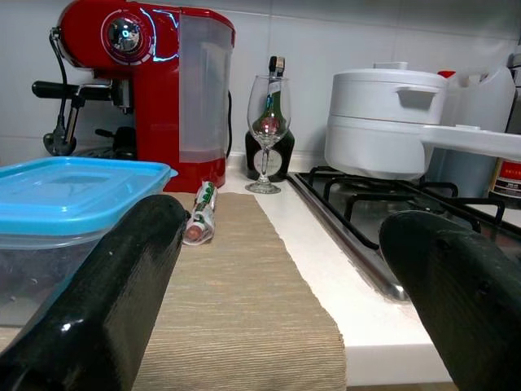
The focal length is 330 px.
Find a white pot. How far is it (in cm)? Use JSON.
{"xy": [402, 95], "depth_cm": 49.1}
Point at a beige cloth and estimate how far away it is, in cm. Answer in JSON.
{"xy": [242, 325], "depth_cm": 21.9}
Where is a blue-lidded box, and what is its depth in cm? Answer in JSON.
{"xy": [62, 212], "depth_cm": 18.2}
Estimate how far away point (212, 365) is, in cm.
19.7
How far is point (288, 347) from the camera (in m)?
0.207
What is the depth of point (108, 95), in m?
0.546
